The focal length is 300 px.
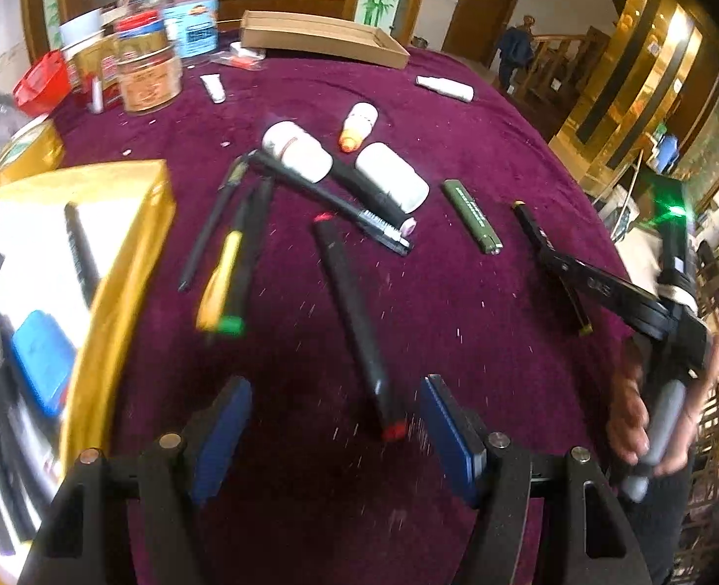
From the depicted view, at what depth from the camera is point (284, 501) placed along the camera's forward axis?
0.400 ft

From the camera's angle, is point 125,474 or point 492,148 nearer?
point 125,474

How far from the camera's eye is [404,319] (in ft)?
0.626

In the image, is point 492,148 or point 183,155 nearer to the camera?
point 183,155

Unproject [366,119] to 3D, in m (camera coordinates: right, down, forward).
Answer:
(0.010, -0.174, 0.271)

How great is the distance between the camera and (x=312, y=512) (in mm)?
122

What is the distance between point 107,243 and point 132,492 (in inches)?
7.04

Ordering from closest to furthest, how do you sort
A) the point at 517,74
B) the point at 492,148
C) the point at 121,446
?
the point at 121,446
the point at 492,148
the point at 517,74

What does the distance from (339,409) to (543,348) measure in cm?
16.6

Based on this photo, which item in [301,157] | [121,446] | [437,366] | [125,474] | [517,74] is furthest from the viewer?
[517,74]

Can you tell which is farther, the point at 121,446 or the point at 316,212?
the point at 316,212

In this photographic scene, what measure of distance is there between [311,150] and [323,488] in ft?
0.752

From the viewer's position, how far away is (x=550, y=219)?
11.81 inches

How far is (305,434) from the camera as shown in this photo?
143 mm

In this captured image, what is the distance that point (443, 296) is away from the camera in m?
0.207

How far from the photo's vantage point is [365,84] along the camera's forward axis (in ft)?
1.241

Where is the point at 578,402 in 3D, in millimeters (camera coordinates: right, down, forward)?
(181, 86, 188)

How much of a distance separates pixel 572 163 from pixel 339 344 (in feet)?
7.666

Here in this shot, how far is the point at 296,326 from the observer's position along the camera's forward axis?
17.2cm

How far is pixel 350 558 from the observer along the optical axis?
11.1 cm

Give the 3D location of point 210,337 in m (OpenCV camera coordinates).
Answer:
(-0.084, 0.025, 0.156)

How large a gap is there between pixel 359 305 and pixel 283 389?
63 mm

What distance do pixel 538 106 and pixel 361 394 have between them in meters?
3.511
